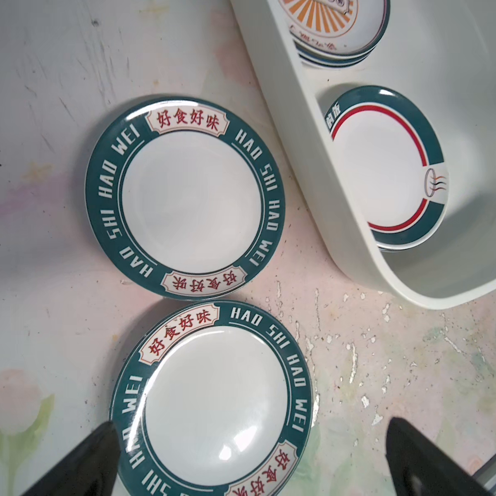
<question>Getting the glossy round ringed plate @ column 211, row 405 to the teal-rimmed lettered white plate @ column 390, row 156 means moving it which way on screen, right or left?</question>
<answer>right</answer>
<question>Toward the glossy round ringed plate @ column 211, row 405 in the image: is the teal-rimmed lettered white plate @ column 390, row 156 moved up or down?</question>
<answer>down</answer>
